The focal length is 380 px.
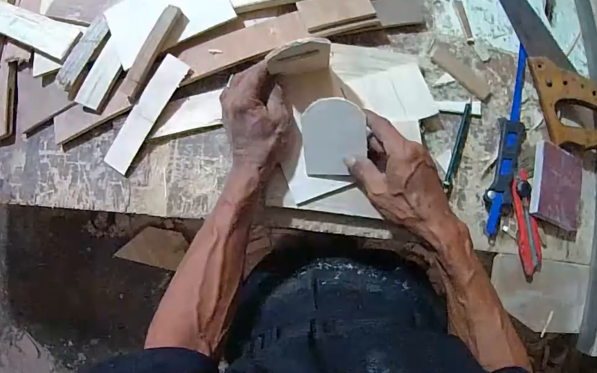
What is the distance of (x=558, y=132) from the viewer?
440 mm

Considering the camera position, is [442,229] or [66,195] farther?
[66,195]

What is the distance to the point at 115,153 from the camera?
1.514 ft

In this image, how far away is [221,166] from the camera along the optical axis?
46.4cm

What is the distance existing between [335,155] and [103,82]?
1.059ft

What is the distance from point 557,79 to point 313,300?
46.2cm

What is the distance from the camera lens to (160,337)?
0.315m

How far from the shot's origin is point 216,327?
13.26 inches

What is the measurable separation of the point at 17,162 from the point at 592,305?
900mm

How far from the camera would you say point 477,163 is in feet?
1.505

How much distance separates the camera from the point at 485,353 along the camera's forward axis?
0.307 metres

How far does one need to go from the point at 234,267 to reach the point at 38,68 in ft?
1.416

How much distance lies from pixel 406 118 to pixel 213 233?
0.845 ft

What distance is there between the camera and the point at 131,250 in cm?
134.3

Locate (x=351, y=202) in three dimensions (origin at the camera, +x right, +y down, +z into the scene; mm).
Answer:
(60, 18, 434)

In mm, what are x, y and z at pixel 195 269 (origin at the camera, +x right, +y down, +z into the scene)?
(-99, 78, 352)

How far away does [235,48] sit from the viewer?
0.454 metres

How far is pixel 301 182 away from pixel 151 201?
0.195 m

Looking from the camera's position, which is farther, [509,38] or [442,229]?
[509,38]

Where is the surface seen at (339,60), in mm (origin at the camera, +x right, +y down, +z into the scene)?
(51, -158, 458)

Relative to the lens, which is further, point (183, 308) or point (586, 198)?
point (586, 198)
